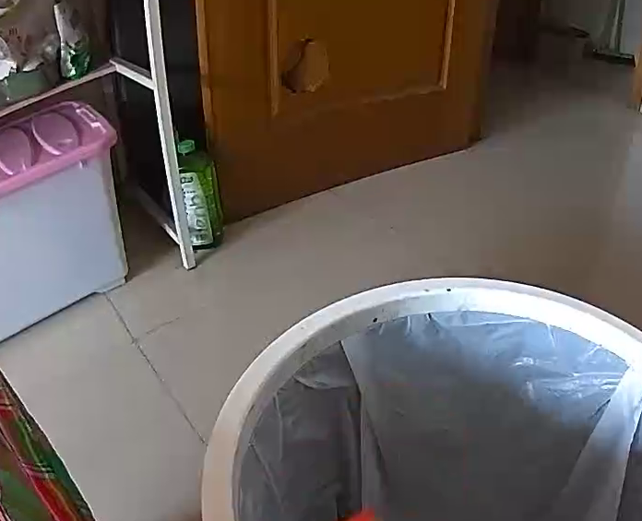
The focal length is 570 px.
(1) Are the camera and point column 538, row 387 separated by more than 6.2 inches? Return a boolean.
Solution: true
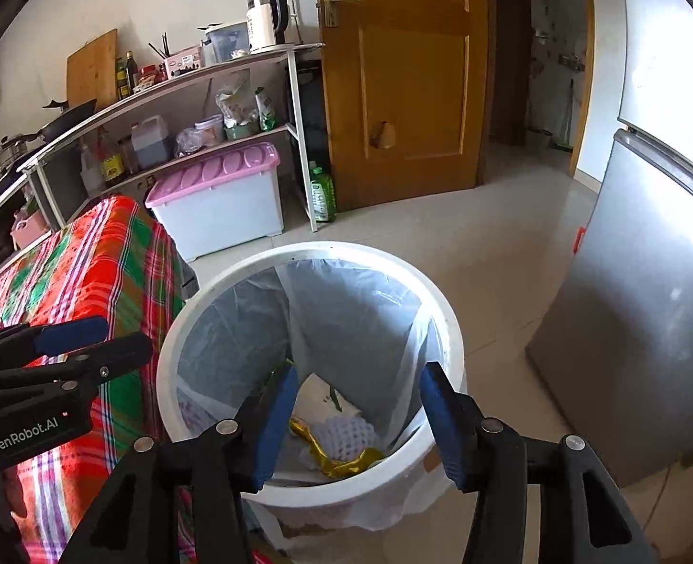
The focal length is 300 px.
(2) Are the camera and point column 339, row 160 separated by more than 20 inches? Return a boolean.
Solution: true
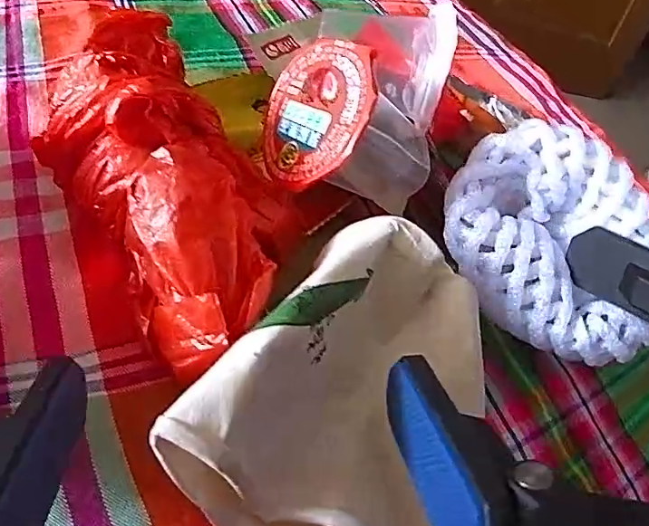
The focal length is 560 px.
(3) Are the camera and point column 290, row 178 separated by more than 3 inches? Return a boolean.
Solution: true
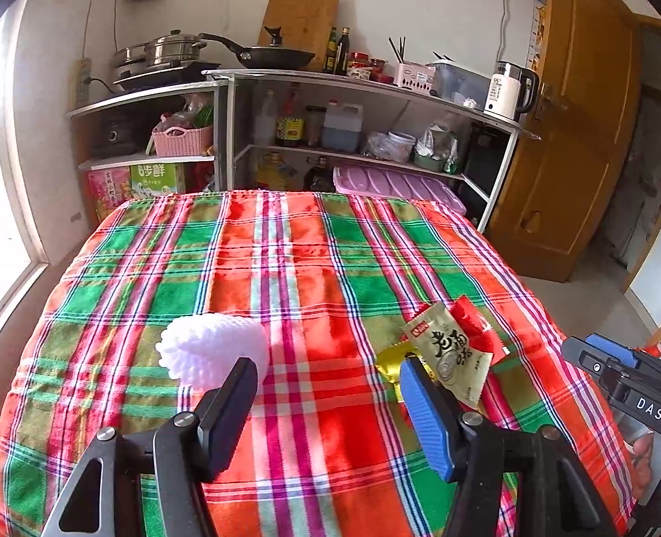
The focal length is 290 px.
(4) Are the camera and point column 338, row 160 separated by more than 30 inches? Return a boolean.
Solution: true
